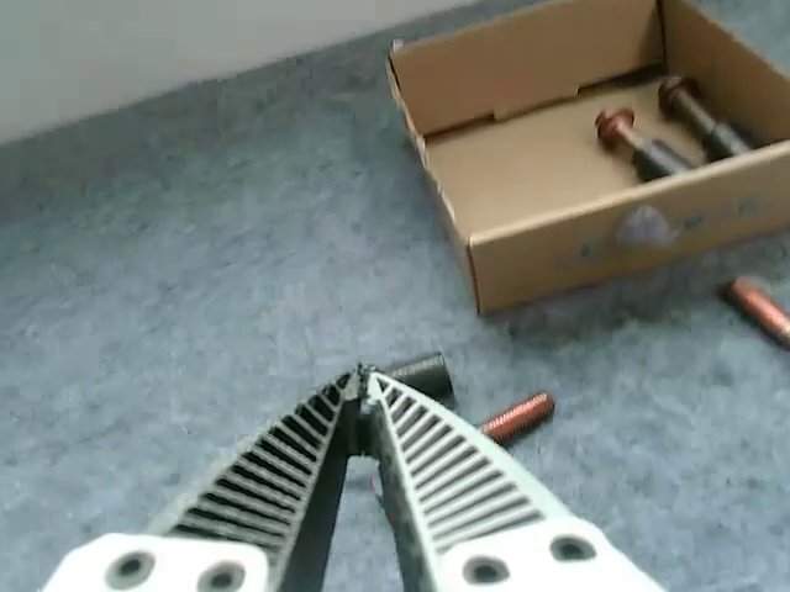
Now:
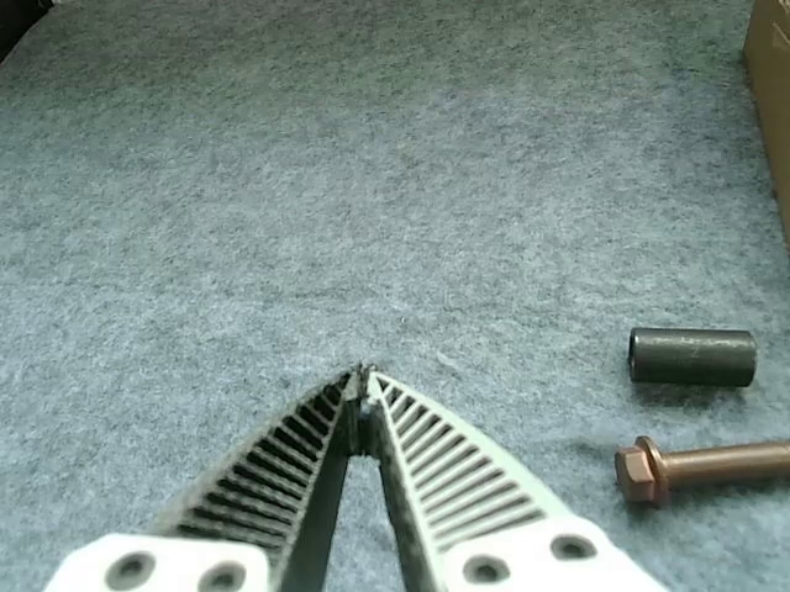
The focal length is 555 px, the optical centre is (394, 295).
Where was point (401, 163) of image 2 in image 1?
[158, 288]
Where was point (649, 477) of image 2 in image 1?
hidden
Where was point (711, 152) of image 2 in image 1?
[399, 216]
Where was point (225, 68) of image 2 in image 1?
out of view
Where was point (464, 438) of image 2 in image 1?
on the gripper
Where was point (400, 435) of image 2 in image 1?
on the gripper
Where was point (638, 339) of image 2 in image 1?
hidden
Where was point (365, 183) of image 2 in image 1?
[128, 315]
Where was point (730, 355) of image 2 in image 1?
[428, 370]
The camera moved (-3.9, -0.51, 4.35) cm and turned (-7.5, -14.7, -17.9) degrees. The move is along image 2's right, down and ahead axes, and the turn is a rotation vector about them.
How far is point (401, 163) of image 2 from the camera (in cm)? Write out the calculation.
In image 1: (158, 288)
Lens distortion: small
Without the rotation = (158, 288) rotated by (7.5, 14.7, 17.9) degrees = (332, 171)
Parallax in x = 332 - 401 = -69 px
Pixels from centre = 332 - 394 = -62 px
Depth = (focal length · move right - pixels from centre · move ahead) / parallax = (555 · (-3.9) - (-62) · 4.35) / (-69) = (-2164.5 - (-269.7)) / (-69) = -1894.8 / (-69) = 27.5 cm
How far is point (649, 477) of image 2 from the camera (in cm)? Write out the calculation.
In image 1: hidden, so can't triangulate
Depth by eye ≈ 15.7 cm
